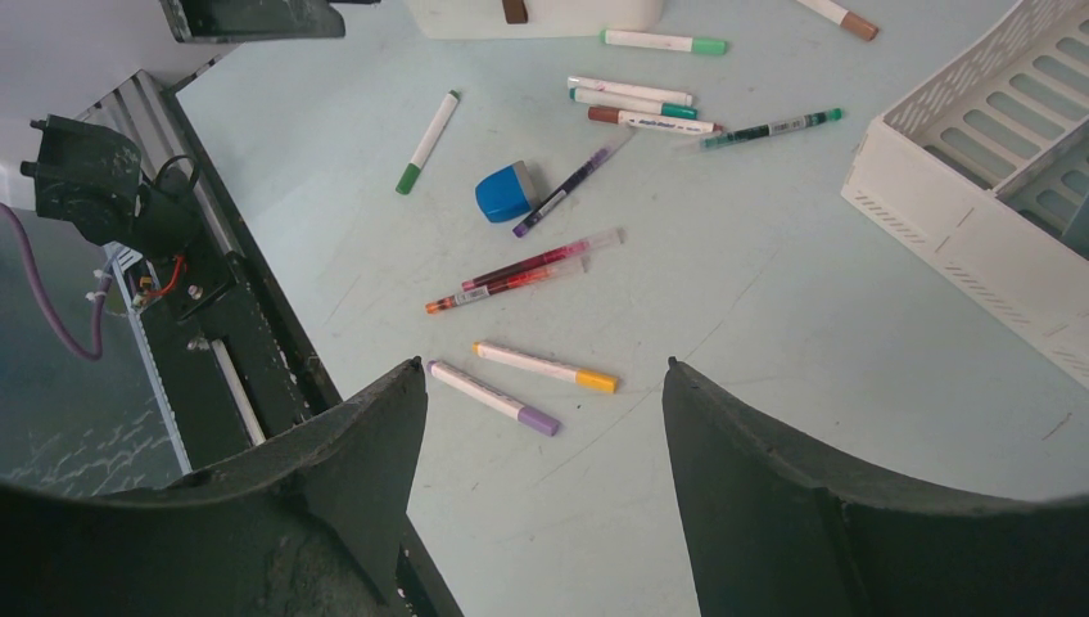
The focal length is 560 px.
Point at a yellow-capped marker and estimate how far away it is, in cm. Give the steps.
Position in the image: (591, 379)
Edge pixels: (473, 348), (617, 386)
Size in pixels = √((617 − 473)² + (386 − 348)²) = 149 px
Physical size ≈ 12.2 cm
Distance from the camera = focal length × physical size ÷ size in pixels = 560 × 12.2 ÷ 149 = 45.9 cm
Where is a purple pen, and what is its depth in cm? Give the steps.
Position in the image: (618, 142)
Edge pixels: (516, 235), (629, 129)
Size in pixels = √((629 − 516)² + (235 − 129)²) = 155 px
Physical size ≈ 14.5 cm
Distance from the camera = focal length × physical size ÷ size in pixels = 560 × 14.5 ÷ 155 = 52.4 cm
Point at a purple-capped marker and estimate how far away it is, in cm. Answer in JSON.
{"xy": [527, 414], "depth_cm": 42.7}
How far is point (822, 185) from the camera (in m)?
0.445
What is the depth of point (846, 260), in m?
0.419
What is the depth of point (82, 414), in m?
0.541
